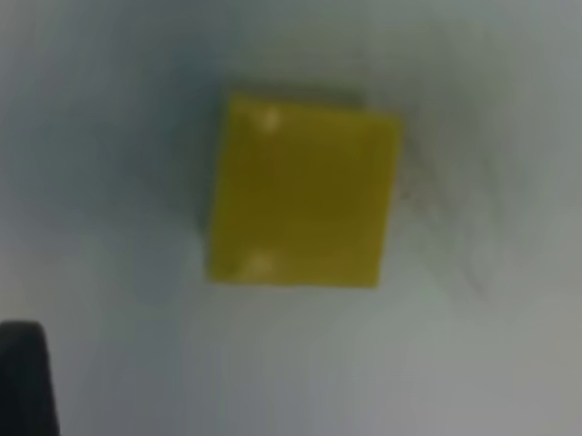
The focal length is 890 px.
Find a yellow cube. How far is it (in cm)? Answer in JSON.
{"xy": [304, 169], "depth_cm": 20.5}
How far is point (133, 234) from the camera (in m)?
0.217
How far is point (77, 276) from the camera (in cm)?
21.6
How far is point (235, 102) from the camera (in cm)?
20.2
